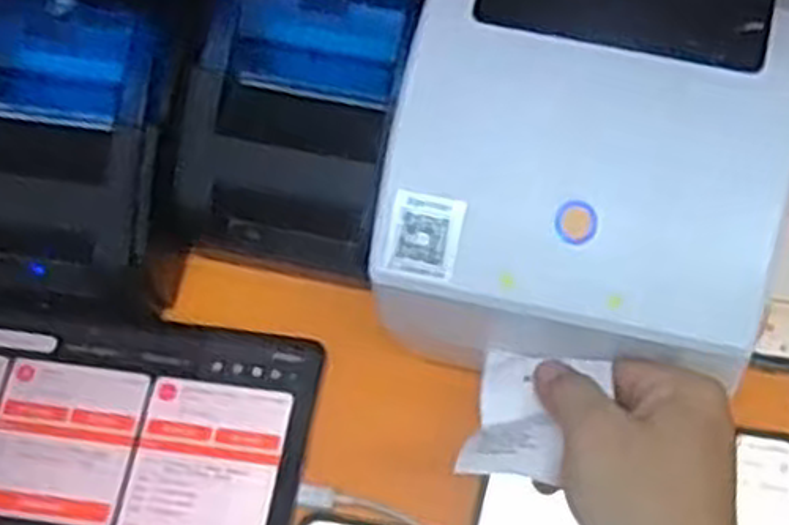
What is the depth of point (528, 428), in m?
0.461
